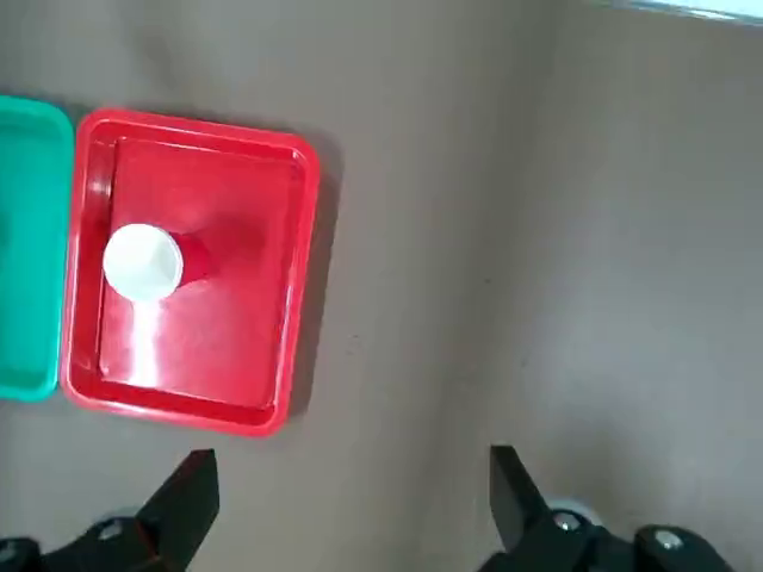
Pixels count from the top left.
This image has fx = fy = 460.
- In the real world, how wide is the red cup? (Unit: centimetres)
- 6.7 cm
- length the red cup please
(Unit: centimetres)
- 10.8 cm
- Depth comparison between the red cup and the red tray: which is farther?
- the red tray
